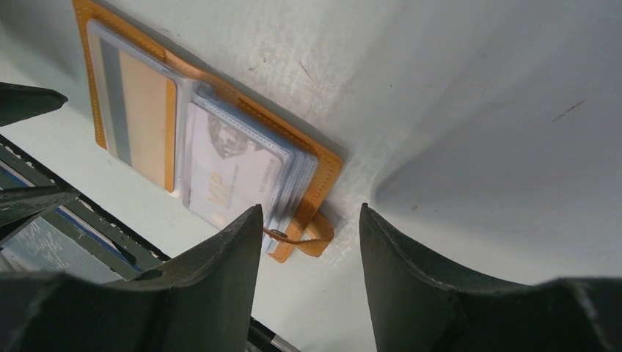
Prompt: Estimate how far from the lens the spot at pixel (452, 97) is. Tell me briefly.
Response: The spot at pixel (452, 97) is at a depth of 110 mm.

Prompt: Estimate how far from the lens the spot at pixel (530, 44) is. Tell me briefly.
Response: The spot at pixel (530, 44) is at a depth of 92 mm.

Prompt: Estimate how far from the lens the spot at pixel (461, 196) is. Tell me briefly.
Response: The spot at pixel (461, 196) is at a depth of 130 mm.

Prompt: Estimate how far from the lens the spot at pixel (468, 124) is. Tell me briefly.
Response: The spot at pixel (468, 124) is at a depth of 112 mm.

